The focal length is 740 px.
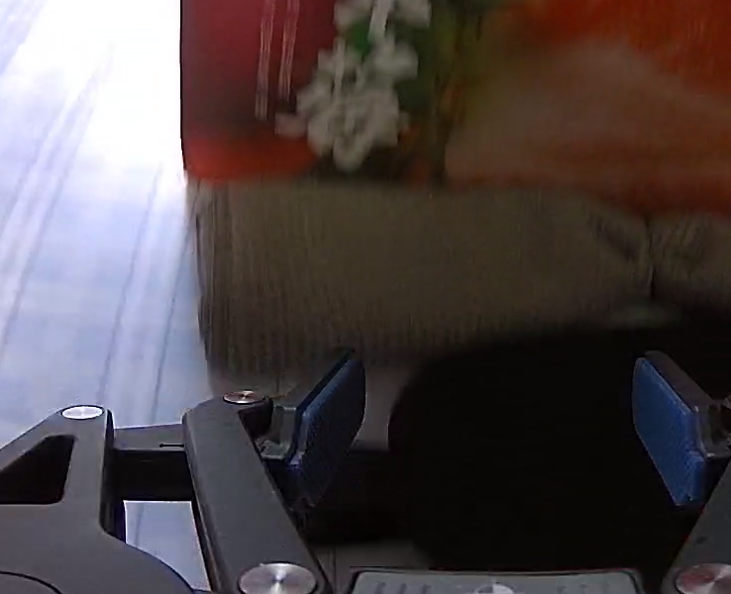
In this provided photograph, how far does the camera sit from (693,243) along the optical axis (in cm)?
22.9

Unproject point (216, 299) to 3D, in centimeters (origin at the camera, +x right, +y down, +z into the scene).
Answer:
(-4.1, 0.1, 20.2)

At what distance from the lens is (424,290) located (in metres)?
0.214

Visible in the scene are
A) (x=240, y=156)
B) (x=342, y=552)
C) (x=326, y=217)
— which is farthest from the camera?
(x=240, y=156)

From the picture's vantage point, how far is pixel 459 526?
191mm

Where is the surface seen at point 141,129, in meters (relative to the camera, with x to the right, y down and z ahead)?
(-0.089, -0.062, 0.276)

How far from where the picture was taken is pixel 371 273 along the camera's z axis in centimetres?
21.5

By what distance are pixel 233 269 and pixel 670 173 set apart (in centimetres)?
15.1

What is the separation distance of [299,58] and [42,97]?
132 millimetres

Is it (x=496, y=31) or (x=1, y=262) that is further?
(x=1, y=262)

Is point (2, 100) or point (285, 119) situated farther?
point (2, 100)

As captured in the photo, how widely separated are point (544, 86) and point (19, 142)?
0.197 metres

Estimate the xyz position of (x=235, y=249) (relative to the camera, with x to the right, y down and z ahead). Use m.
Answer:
(-0.037, -0.013, 0.207)

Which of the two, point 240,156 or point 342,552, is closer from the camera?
point 342,552

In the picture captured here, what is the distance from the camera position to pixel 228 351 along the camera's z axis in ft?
0.676

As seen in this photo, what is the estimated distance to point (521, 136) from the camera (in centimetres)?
23.3

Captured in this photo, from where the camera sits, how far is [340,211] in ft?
0.748

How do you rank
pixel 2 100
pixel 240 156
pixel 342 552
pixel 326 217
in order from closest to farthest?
1. pixel 342 552
2. pixel 326 217
3. pixel 240 156
4. pixel 2 100

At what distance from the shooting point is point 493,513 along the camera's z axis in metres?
0.193

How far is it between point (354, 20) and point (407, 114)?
0.038 m

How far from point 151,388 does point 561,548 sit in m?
0.122

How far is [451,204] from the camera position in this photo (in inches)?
9.32

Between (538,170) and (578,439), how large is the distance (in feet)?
0.307
